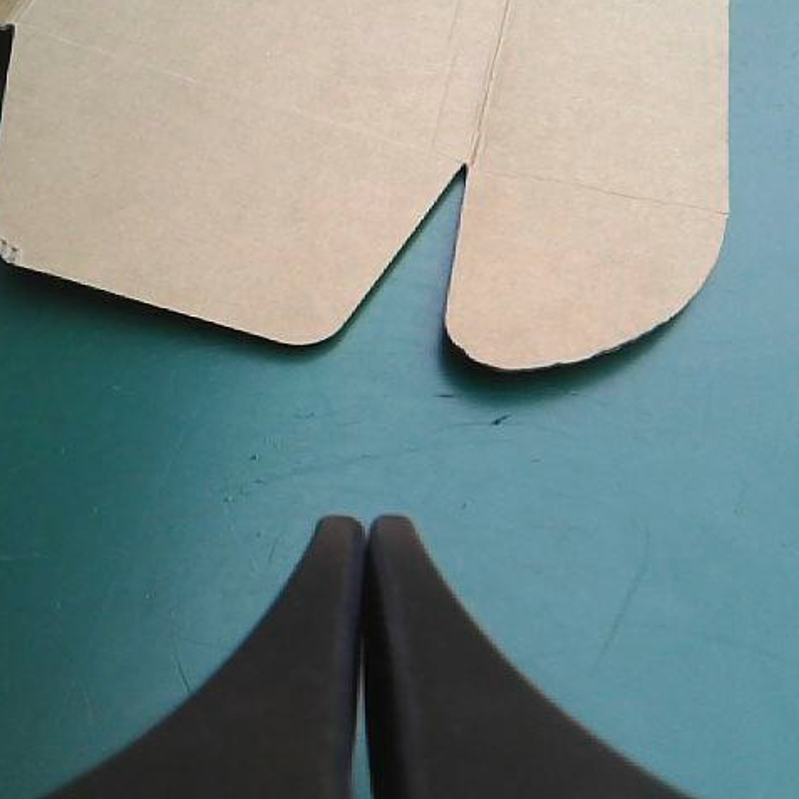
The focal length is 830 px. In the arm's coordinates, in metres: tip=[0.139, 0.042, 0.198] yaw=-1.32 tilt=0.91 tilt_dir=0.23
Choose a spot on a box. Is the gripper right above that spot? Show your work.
Box: pixel (325, 163)
Where the gripper would land: (344, 709)
Offset right in the picture ≈ -0.011 m
Offset up in the picture ≈ 0.193 m
Picture right, in the arm's axes = (cos(yaw), sin(yaw)) = (cos(-1.32), sin(-1.32)) = (0.248, -0.969)
Picture up, in the arm's axes = (-sin(yaw), cos(yaw)) = (0.969, 0.248)
Move = offset right * picture right + offset up * picture up = -0.011 * (0.248, -0.969) + 0.193 * (0.969, 0.248) = (0.184, 0.059) m
Target = tip + move = (0.139, 0.042) + (0.184, 0.059) = (0.323, 0.101) m
Distance to move = sqrt(0.184^2 + 0.059^2) = 0.193 m
Lined up (within 0.02 m)? 0.193 >= 0.02, so no
